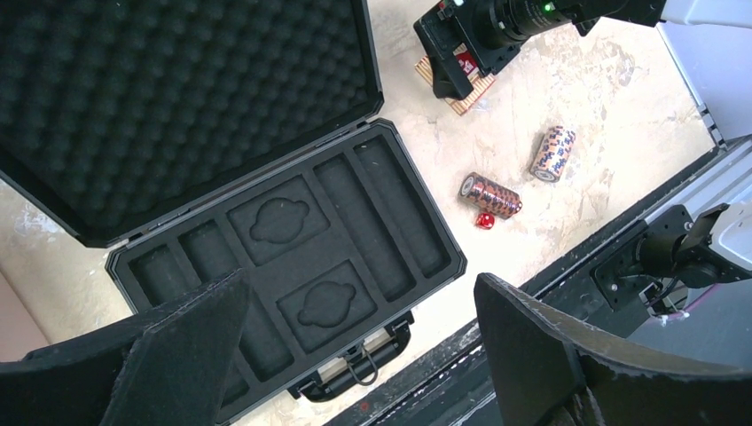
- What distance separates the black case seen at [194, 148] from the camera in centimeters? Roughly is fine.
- Approx. 38 cm
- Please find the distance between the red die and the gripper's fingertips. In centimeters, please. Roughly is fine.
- Approx. 39 cm
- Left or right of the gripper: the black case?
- Left
